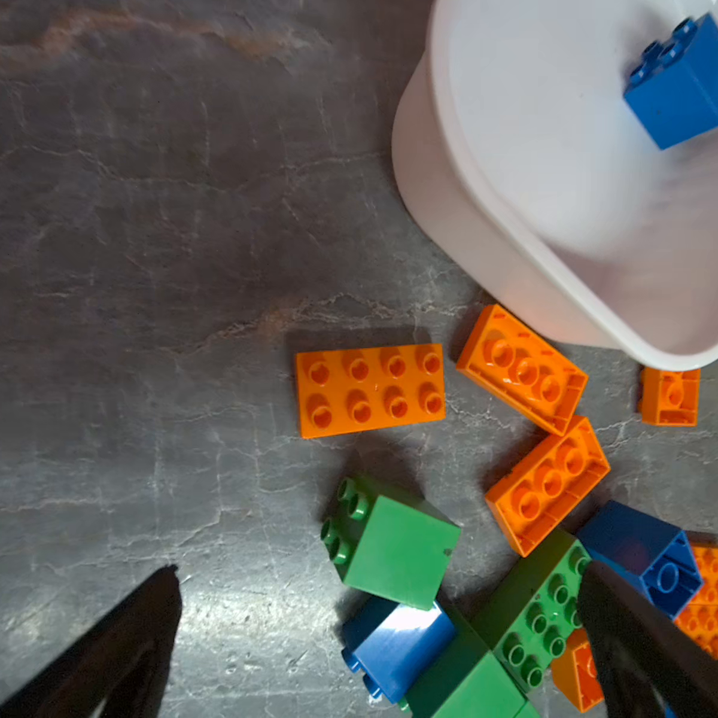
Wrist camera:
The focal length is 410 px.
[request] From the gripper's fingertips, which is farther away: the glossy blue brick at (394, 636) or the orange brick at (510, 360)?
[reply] the orange brick
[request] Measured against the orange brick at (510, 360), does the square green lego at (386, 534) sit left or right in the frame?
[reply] left
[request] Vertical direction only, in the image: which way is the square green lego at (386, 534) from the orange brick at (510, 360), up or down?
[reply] down
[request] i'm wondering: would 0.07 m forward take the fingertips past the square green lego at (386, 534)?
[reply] yes
